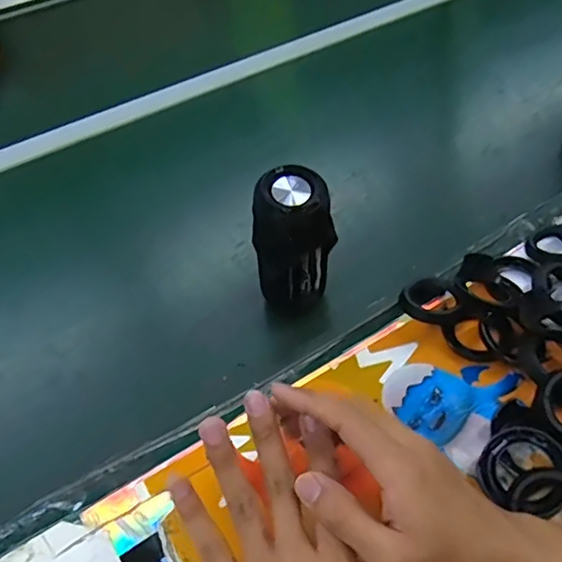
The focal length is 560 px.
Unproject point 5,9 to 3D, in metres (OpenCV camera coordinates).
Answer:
(-0.594, -0.585, 1.210)

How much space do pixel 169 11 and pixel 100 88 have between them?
26.5 cm

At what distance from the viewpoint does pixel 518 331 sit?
1.643 feet

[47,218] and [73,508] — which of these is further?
[47,218]

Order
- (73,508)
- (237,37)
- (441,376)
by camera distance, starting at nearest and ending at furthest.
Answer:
(73,508) → (441,376) → (237,37)

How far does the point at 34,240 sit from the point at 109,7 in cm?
67.7

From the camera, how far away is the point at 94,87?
1.422 metres

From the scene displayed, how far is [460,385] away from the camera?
48.3 centimetres

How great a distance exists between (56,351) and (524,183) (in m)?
0.617

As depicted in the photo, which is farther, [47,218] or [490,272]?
[47,218]

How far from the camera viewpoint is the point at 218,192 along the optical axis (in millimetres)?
1080

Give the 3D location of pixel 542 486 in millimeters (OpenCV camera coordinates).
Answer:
(192, 151, 411)

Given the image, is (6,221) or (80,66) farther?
(80,66)

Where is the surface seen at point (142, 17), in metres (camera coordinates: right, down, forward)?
(-0.346, -0.659, 1.402)

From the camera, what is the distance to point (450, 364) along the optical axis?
0.502 m

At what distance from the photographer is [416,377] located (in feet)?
1.614

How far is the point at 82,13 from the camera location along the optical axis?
4.328 feet

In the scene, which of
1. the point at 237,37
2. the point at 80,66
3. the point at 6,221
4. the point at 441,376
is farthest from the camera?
the point at 237,37

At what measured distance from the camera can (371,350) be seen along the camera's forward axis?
1.720 ft

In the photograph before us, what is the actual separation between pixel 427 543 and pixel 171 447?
22.1 centimetres

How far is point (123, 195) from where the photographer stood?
1050mm

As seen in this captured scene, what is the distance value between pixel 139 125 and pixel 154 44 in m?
0.566

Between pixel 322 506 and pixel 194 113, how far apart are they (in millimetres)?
819
